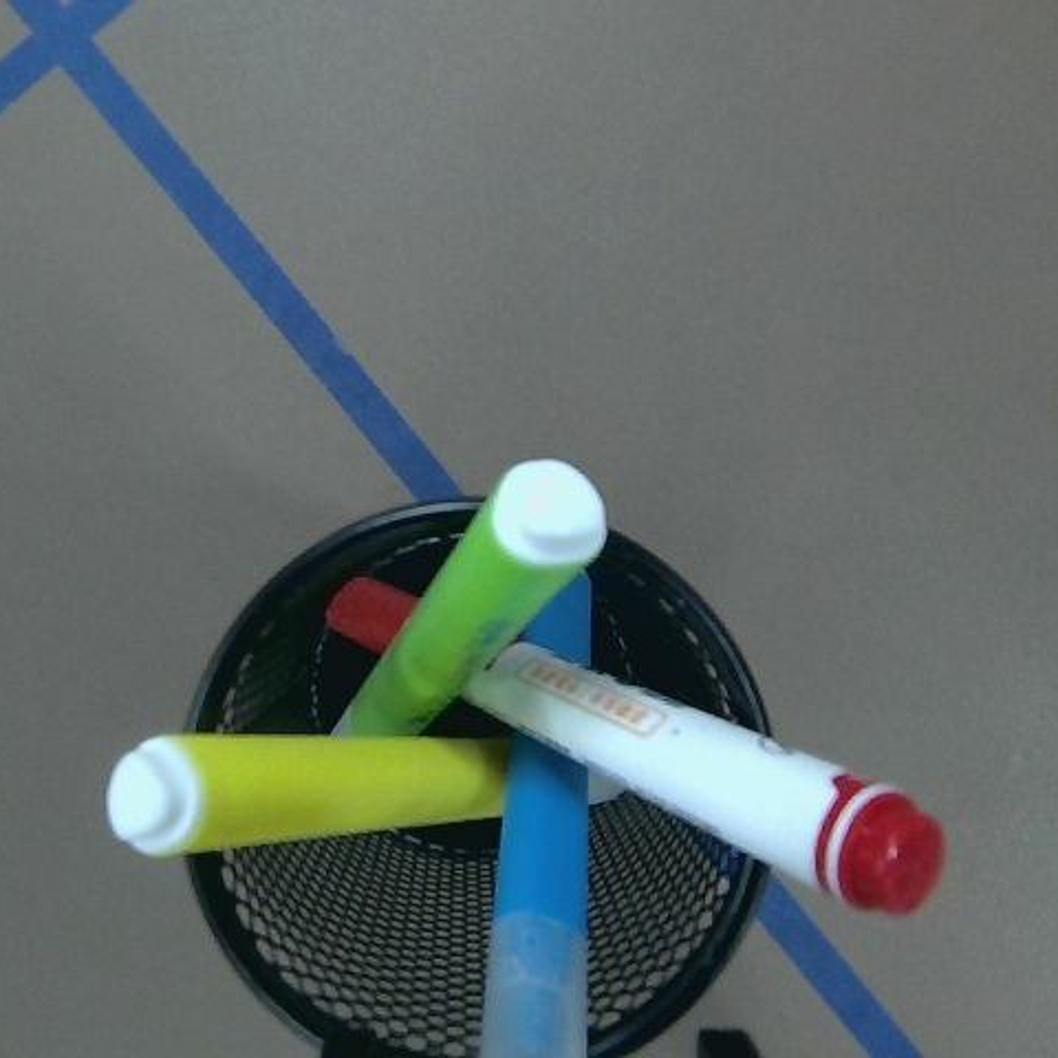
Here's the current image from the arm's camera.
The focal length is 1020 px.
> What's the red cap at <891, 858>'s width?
About 1.2cm.
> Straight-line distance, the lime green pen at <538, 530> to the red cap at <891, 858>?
About 5.7cm.
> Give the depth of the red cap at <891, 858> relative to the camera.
About 11.8cm.
